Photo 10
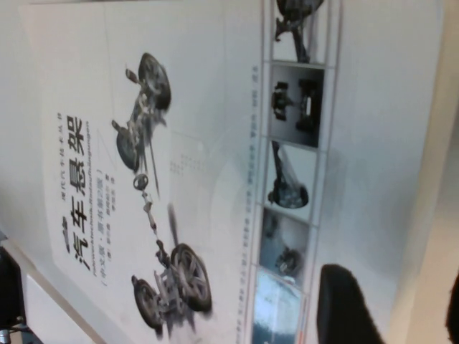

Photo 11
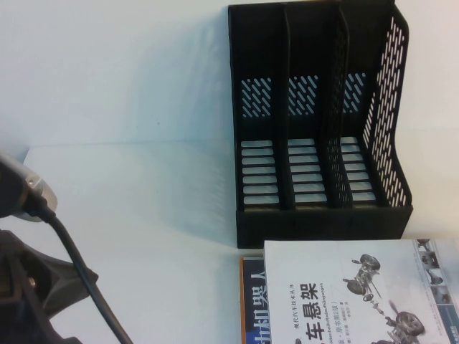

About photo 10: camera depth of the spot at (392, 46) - 12 cm
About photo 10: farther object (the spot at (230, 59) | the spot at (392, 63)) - the spot at (230, 59)
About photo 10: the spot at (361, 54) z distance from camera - 12 cm
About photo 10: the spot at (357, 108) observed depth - 13 cm
